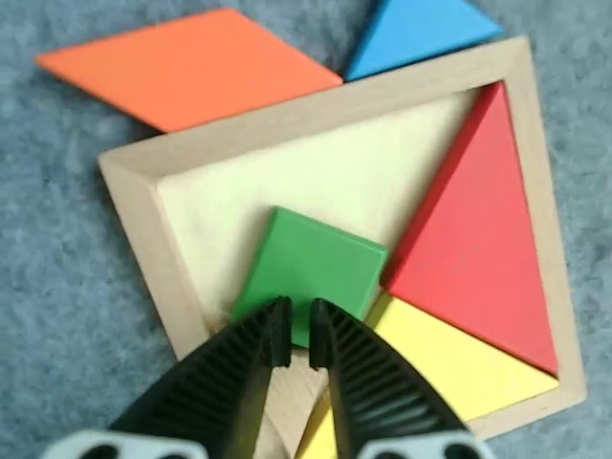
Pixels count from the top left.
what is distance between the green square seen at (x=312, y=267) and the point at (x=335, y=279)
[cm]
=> 0.8
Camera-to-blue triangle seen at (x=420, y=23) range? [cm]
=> 11.6
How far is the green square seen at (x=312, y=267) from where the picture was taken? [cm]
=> 12.1
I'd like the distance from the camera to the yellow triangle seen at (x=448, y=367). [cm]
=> 13.5
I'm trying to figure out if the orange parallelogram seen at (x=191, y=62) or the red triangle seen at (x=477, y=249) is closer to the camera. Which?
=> orange parallelogram
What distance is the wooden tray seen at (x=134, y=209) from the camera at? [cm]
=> 11.1
